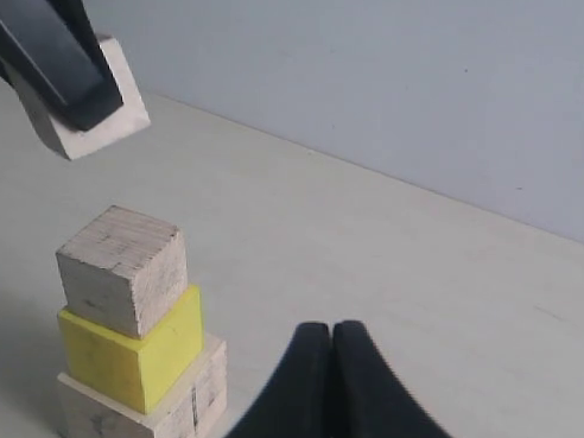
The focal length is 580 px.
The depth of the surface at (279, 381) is 9.2 centimeters.
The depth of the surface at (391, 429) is 7.8 centimeters.
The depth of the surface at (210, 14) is 80.2 centimeters.
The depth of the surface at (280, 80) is 79.1 centimeters.
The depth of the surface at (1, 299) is 55.5 centimeters.
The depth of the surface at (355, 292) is 58.4 centimeters.
